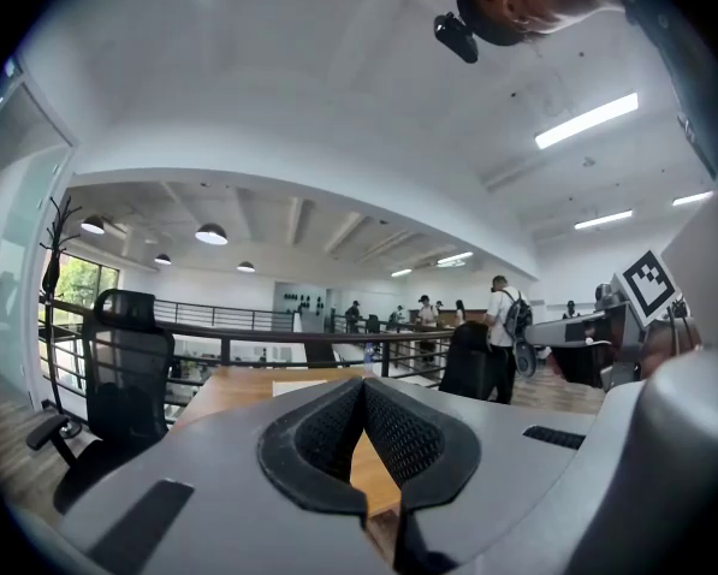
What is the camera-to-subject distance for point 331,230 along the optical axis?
5.628 meters

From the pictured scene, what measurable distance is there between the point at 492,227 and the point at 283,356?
7012mm

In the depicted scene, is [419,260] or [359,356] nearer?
[359,356]

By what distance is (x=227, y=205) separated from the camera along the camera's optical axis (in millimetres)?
3905

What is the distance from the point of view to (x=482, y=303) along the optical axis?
4.810 m

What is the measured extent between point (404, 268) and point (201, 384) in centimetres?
615.0

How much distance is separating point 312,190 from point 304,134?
26.79 inches

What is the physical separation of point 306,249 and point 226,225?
9.381ft

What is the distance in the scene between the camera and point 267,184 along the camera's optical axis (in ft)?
4.332

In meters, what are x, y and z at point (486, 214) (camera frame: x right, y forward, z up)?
(2.190, 2.641, 1.257)

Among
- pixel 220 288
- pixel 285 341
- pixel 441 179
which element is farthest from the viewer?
pixel 220 288

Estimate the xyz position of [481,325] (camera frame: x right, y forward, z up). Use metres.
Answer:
(0.805, 1.052, -0.248)

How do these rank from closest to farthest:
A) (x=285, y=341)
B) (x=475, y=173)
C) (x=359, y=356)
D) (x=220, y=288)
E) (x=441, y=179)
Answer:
(x=285, y=341) → (x=441, y=179) → (x=475, y=173) → (x=359, y=356) → (x=220, y=288)

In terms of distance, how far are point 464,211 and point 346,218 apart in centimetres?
328.9

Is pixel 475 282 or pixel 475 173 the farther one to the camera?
pixel 475 282

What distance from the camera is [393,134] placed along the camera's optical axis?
6.392 feet

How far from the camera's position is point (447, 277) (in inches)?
229.89

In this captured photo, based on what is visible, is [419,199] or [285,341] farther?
[419,199]

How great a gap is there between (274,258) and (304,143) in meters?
5.396

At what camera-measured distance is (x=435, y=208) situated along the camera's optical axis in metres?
2.031

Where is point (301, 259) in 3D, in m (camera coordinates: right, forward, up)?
(-2.146, 6.554, 1.057)

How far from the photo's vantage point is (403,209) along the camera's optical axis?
69.97 inches

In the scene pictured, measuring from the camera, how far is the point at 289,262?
637.6 cm
